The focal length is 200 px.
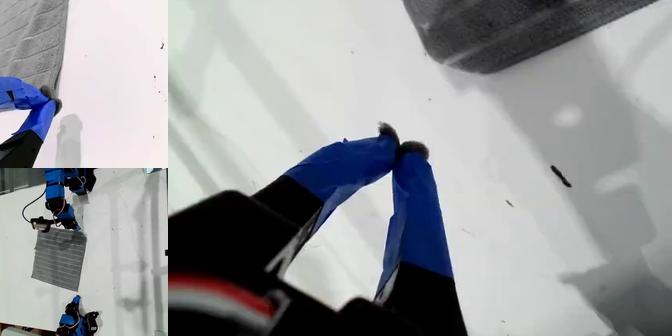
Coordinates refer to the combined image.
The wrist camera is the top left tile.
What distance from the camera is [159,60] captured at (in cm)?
13.5

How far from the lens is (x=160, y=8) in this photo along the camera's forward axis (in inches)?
5.78

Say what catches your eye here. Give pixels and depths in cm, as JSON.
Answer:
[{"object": "towel", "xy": [17, 32], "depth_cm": 26.5}]

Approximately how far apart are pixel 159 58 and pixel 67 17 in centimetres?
11.1

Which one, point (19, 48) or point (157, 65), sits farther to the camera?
point (19, 48)

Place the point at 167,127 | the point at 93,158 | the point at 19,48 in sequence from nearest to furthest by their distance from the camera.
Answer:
the point at 167,127 < the point at 93,158 < the point at 19,48

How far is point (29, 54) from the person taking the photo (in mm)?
224

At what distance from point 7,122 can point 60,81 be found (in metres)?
0.08

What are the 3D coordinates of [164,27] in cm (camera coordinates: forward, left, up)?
(14.1, -5.4, 3.8)

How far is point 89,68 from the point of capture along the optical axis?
6.64 inches

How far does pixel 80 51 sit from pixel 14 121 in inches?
3.93

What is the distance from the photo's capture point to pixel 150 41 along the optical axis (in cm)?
14.3

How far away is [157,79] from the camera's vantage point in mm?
132

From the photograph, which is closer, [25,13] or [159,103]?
[159,103]

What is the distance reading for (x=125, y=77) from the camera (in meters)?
0.15

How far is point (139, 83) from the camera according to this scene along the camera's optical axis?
139 mm

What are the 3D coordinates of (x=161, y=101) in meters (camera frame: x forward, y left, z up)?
(0.127, -0.047, -0.010)

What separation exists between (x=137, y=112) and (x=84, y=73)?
0.186 ft
